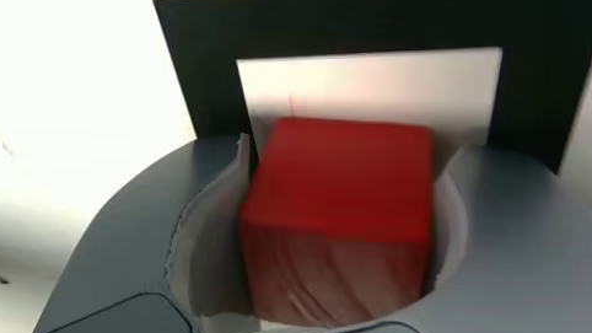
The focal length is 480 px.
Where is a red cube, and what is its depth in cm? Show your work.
Pixel: (337, 214)
Edge pixels: (240, 221), (431, 221)
Size in pixels = 431 - 240 = 191 px
Real size ≈ 4.0 cm
Depth = focal length · real size / size in pixels = 480 · 4.0 / 191 = 10.1 cm
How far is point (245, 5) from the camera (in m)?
0.11
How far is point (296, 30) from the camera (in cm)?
11.3
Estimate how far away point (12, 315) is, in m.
0.28
